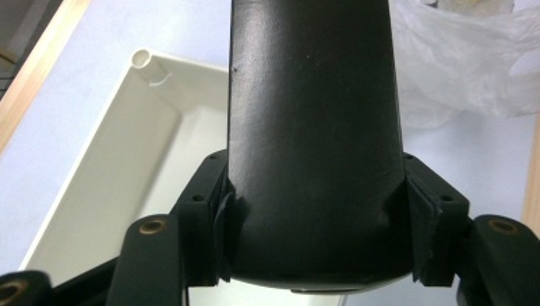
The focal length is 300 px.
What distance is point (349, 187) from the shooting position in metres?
0.084

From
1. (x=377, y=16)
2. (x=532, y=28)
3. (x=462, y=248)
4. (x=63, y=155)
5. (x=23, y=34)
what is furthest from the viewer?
(x=23, y=34)

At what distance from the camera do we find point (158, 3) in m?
0.365

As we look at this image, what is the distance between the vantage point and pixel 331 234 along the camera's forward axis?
8.1 centimetres

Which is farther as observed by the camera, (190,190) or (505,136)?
(505,136)

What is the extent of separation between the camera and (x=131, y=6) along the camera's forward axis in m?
0.370

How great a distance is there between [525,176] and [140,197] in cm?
34.4

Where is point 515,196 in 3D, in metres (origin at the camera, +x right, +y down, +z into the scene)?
(0.204, 0.036, 0.244)

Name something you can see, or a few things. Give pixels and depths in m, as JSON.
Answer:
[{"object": "shallow white tray", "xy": [120, 166], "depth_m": 0.262}]

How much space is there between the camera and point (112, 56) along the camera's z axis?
1.160ft

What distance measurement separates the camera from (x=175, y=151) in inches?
11.93

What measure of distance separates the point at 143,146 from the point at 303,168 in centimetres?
23.0

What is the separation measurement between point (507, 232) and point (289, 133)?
0.184ft

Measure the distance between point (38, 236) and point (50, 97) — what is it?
0.204 m

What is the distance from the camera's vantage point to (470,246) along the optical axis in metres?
0.065

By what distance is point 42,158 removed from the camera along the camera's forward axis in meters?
0.331

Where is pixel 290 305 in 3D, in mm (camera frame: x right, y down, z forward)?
(17, 125, 248)

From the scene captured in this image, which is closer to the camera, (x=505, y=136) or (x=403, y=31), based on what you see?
(x=403, y=31)
